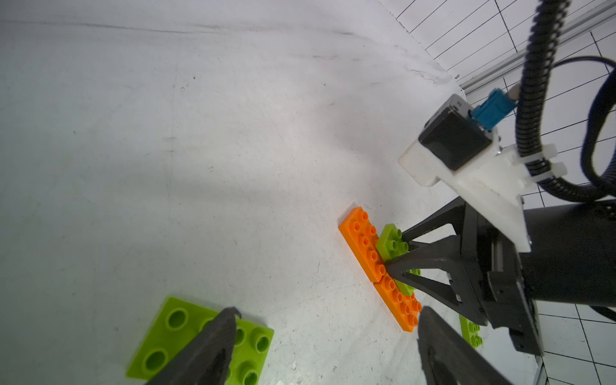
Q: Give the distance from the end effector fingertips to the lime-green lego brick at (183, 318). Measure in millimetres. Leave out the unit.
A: 67
